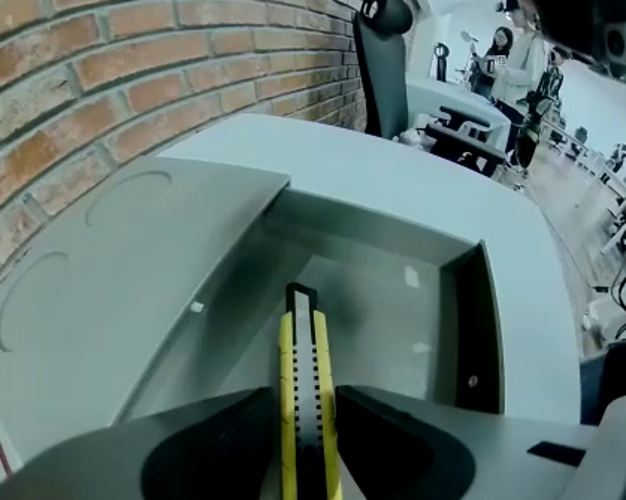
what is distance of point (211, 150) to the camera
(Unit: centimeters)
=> 31.1
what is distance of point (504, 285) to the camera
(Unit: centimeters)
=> 16.9
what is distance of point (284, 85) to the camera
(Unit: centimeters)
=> 54.2
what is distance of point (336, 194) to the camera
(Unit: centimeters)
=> 23.6
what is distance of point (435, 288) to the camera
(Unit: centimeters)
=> 16.8
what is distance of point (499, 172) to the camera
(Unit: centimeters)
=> 128.2
